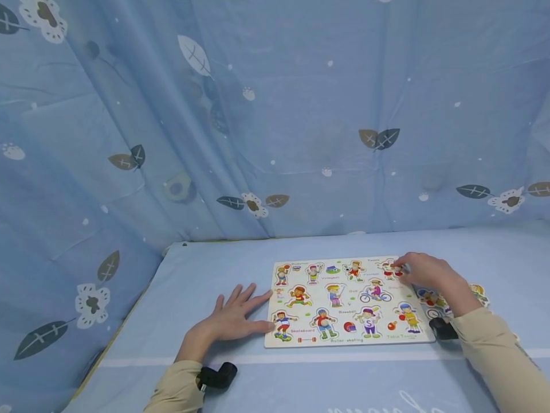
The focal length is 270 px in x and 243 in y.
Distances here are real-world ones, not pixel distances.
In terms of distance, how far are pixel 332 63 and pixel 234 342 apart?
0.57 metres

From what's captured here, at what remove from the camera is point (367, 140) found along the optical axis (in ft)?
1.76

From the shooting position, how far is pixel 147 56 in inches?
20.18

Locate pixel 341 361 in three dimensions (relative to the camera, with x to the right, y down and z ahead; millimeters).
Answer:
(111, 284, 438)

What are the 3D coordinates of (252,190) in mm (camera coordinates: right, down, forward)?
(-54, -44, 680)

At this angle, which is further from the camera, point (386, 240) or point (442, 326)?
point (386, 240)

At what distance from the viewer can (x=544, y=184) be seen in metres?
0.56

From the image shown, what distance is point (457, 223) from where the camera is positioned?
66.7cm

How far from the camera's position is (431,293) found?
519mm

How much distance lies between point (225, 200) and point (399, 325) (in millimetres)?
474

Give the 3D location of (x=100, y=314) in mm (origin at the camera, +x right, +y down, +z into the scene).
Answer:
(-321, 221, 527)

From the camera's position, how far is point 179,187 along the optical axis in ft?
2.30

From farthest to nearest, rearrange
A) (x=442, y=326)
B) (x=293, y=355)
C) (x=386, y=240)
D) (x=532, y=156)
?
(x=386, y=240), (x=532, y=156), (x=293, y=355), (x=442, y=326)

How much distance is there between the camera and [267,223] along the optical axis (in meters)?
0.73

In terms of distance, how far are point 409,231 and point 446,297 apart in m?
0.33

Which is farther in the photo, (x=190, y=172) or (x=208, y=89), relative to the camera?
(x=190, y=172)

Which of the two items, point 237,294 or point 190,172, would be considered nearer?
point 237,294

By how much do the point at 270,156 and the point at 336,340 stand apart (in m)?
0.41

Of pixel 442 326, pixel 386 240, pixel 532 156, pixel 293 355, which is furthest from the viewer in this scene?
pixel 386 240

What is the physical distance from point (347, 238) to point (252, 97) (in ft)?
1.68

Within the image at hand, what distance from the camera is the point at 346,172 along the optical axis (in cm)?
59.3

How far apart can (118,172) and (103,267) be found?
21.5cm

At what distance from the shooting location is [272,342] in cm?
48.9
